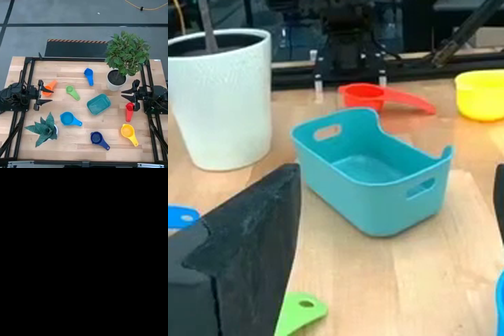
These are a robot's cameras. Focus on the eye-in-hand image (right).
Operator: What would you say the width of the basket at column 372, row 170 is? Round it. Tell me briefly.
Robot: About 0.17 metres across.
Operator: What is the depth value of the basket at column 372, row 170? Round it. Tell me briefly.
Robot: Looks like 0.49 metres.
